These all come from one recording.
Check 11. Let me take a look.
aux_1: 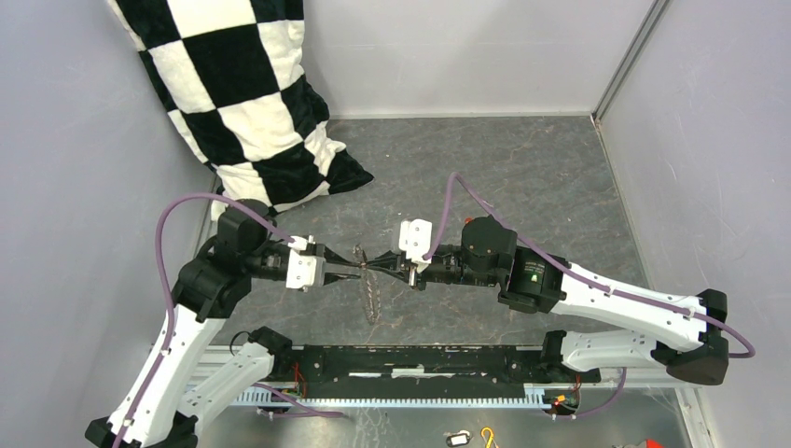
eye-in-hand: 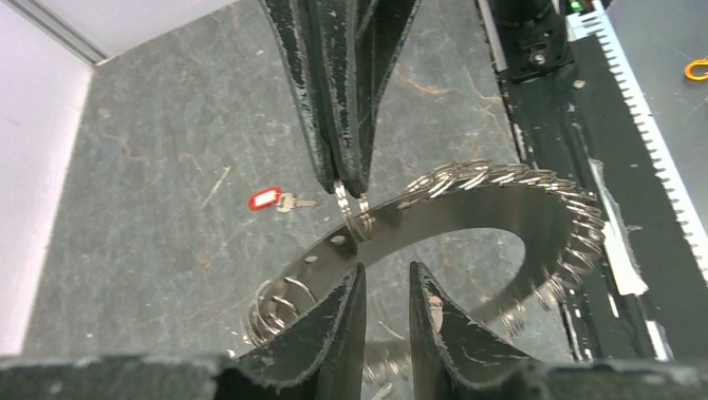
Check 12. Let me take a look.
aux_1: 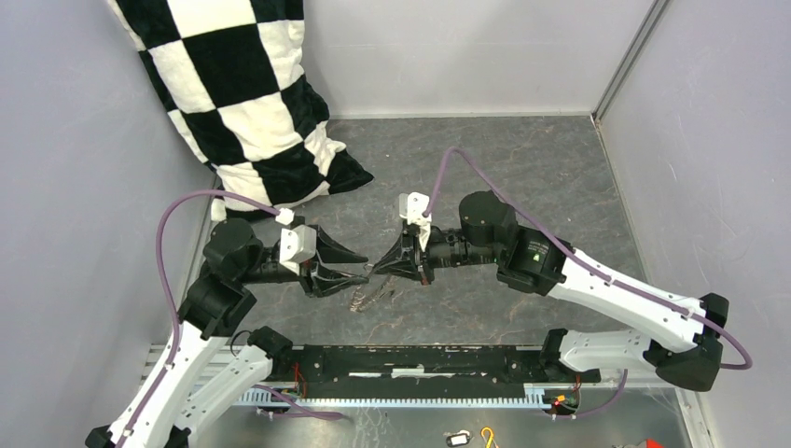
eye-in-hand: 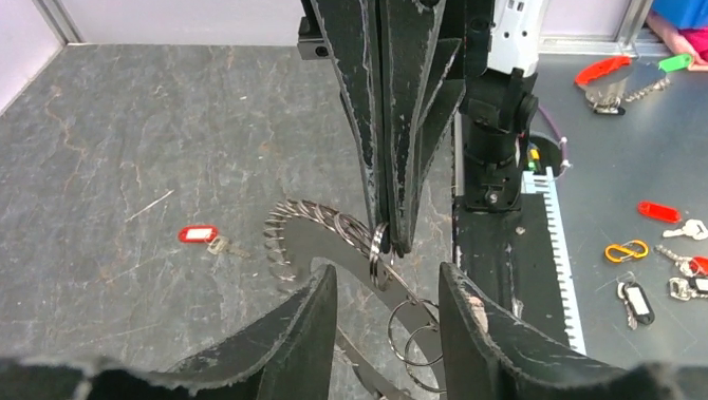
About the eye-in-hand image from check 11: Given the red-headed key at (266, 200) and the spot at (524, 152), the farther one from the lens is the red-headed key at (266, 200).
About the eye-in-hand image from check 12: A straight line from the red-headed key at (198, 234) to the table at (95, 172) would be 206 mm long.
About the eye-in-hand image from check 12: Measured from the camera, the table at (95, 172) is 659 mm away.
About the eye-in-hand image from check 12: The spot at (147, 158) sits 668 mm from the camera.
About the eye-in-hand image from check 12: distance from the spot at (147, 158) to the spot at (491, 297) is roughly 504 mm
